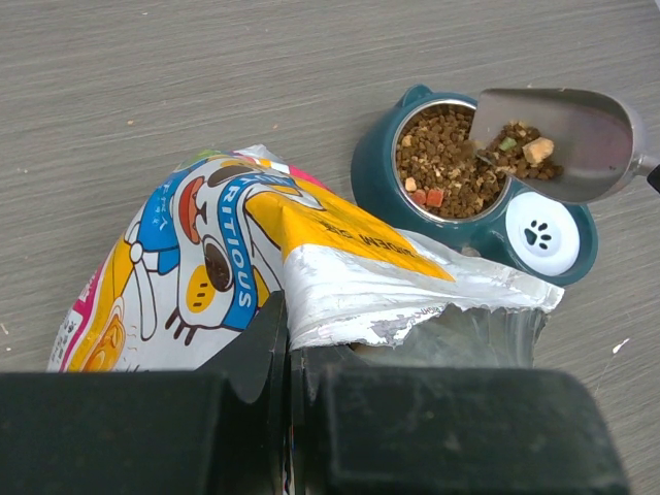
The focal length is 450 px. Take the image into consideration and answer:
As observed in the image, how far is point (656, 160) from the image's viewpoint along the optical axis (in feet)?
0.998

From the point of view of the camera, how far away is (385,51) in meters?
0.523

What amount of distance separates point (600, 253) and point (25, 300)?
1.929 feet

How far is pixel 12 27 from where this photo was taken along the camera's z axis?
424 mm

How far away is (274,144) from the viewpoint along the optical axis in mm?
459

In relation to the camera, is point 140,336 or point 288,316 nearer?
point 288,316

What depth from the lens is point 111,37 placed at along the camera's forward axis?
44.7 centimetres

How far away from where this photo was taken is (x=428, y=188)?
1.378 ft

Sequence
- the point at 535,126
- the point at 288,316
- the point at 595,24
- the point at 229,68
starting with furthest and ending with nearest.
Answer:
1. the point at 595,24
2. the point at 229,68
3. the point at 535,126
4. the point at 288,316

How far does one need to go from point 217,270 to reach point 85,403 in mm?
136

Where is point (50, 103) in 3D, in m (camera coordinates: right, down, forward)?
(-0.274, -0.141, 0.413)

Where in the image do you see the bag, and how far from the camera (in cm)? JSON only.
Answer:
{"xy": [200, 258], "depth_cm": 17.4}

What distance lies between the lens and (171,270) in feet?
0.604

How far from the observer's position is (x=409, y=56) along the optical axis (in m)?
0.529

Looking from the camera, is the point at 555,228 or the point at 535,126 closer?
the point at 535,126

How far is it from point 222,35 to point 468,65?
29.2 cm

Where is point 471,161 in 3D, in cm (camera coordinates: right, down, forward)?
(13.2, -8.1, 43.0)

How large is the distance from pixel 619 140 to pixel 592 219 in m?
0.191
